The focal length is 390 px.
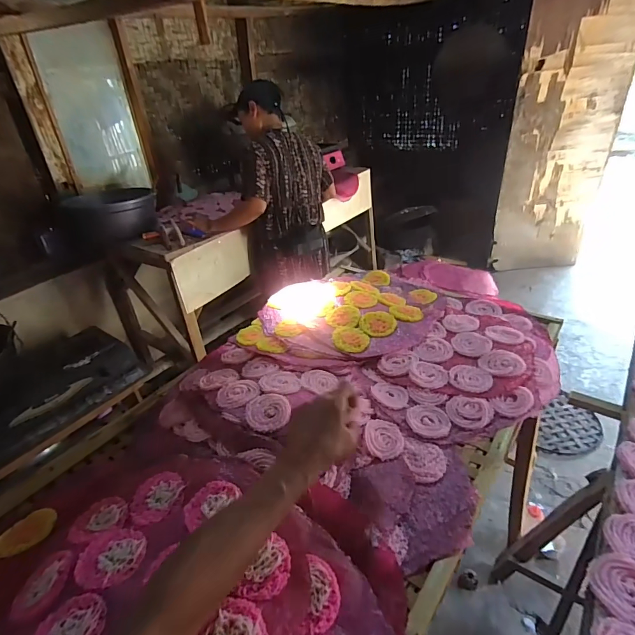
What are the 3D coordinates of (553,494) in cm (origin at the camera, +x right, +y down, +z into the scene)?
(93.4, 70.2, 154.3)

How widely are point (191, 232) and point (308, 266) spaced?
1.859ft

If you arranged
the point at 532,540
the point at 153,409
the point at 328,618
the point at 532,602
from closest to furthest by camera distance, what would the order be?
the point at 328,618, the point at 153,409, the point at 532,540, the point at 532,602

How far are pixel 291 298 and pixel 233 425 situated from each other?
45.4cm

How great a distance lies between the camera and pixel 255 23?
236.6cm

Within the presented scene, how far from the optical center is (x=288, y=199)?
1705 millimetres

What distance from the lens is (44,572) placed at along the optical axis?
0.461 meters

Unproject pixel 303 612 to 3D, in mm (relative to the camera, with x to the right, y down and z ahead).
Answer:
(-15, 326, 423)

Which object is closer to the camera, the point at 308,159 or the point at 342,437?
the point at 342,437

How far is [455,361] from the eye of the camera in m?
0.782

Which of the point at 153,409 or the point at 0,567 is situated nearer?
the point at 0,567

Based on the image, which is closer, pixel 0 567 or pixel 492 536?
pixel 0 567

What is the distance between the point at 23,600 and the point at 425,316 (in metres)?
0.823

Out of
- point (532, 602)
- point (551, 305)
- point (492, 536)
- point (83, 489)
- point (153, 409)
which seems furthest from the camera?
point (551, 305)

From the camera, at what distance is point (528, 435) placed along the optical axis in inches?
42.64

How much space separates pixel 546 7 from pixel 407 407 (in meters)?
2.582

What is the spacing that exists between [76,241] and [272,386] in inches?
64.44

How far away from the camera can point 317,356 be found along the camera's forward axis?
804 mm

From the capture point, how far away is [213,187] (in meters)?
2.515

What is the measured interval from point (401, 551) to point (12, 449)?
1.519 m

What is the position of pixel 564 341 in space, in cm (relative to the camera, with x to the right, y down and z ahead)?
(137.7, 13.4, 218.2)

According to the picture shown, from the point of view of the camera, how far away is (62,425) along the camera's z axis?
4.872 feet

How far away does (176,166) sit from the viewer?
2.288 meters
